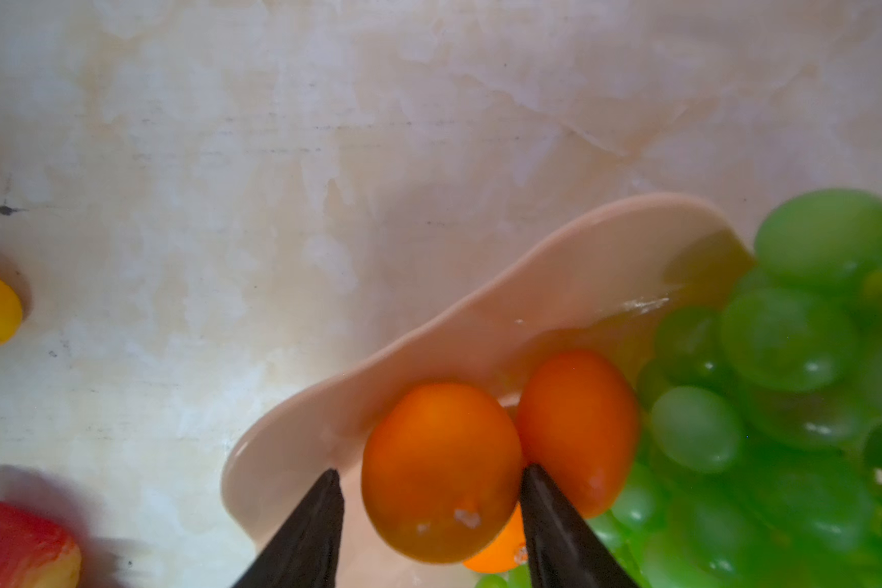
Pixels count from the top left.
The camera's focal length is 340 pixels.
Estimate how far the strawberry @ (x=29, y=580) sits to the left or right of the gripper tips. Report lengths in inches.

Left by 6.6 inches.

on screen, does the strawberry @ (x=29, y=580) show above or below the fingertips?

Below.

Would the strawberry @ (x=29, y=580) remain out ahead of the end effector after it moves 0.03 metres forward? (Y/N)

N.

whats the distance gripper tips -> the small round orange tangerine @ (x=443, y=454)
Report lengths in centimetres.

1.8 centimetres.

